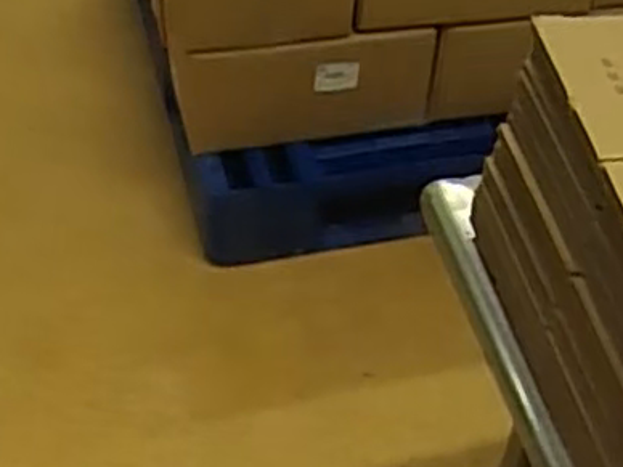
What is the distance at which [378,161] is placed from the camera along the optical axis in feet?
5.647

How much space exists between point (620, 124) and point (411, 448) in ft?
3.179

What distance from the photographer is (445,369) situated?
1587 millimetres

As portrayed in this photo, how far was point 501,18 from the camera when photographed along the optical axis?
165.9 centimetres

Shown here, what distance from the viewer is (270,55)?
1635 mm

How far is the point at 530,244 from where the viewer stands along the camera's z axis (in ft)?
2.559

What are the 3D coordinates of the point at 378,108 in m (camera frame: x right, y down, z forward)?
(0.112, -0.206, 1.714)

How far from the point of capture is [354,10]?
62.98 inches

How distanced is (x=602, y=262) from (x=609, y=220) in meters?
0.029

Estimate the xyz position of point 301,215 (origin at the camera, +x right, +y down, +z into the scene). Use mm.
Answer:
(-15, -29, 1727)

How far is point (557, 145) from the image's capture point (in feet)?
2.369

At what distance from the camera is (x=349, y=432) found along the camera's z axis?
1599 mm

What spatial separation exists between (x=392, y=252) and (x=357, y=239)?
0.065m

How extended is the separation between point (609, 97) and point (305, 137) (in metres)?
1.034

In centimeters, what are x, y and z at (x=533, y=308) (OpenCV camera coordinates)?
(16.9, 5.7, 77.8)

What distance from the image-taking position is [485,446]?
60.52 inches
